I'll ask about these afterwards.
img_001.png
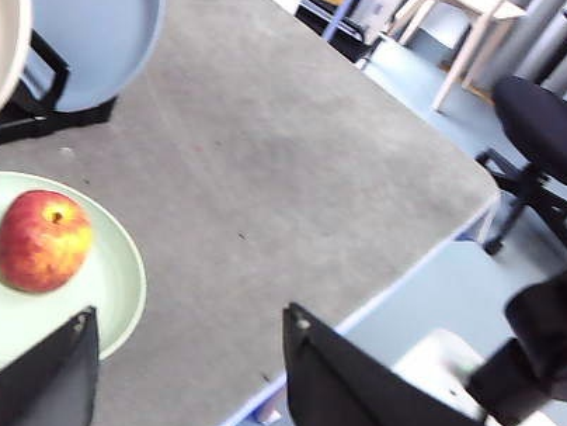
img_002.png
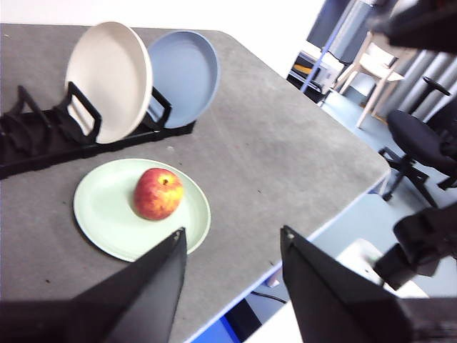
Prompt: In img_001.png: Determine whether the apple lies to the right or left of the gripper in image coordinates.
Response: left

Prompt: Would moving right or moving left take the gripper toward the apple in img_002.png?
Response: left

